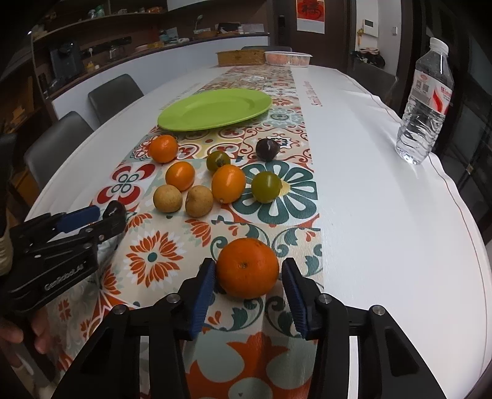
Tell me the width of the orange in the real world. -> Approximately 4.0 cm.
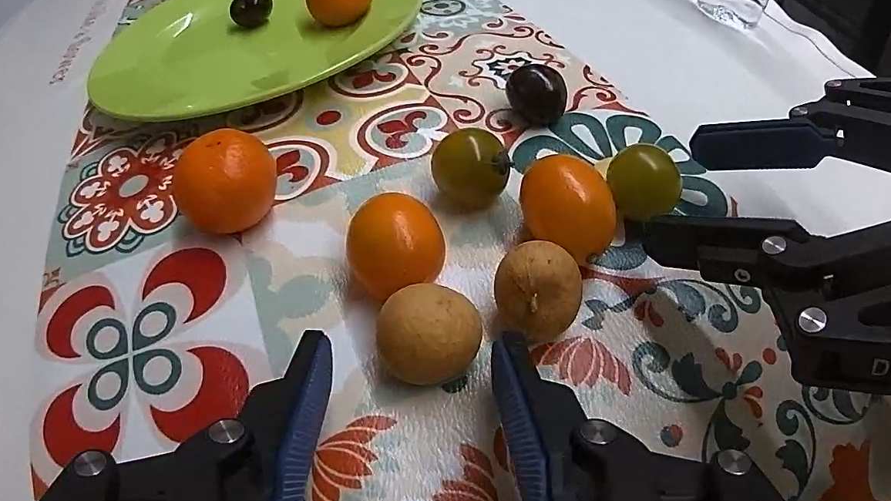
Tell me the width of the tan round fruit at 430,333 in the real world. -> Approximately 2.8 cm.
